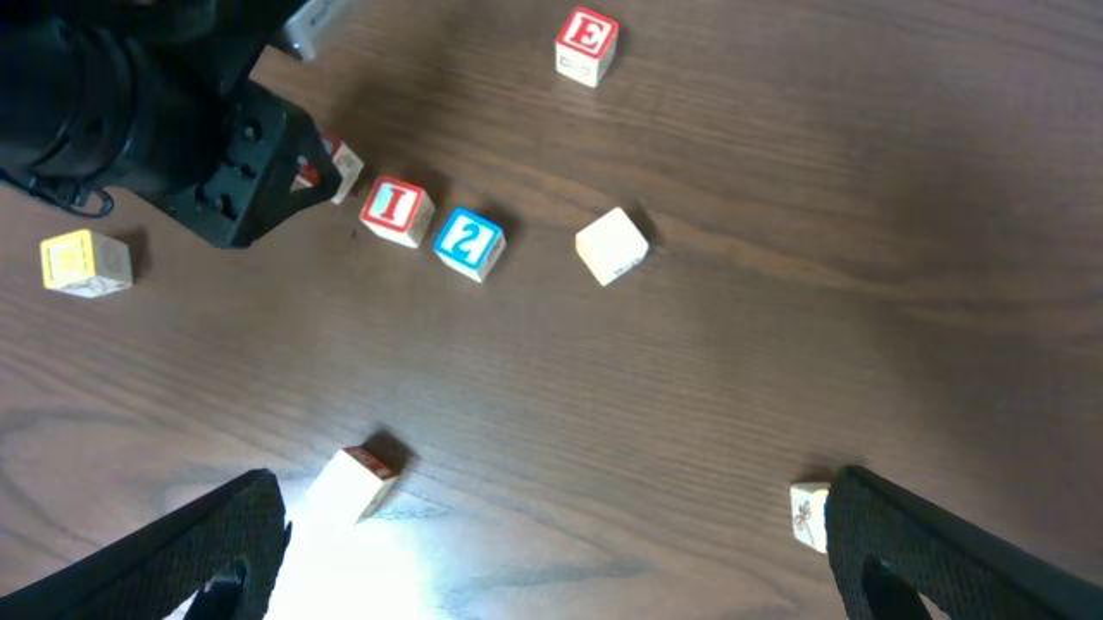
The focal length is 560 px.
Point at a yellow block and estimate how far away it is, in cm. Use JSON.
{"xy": [85, 264], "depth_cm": 32.3}
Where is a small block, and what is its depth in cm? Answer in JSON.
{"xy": [809, 515], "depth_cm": 28.9}
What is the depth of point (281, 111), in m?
0.226
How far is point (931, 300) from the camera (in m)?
0.333
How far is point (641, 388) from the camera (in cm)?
33.0
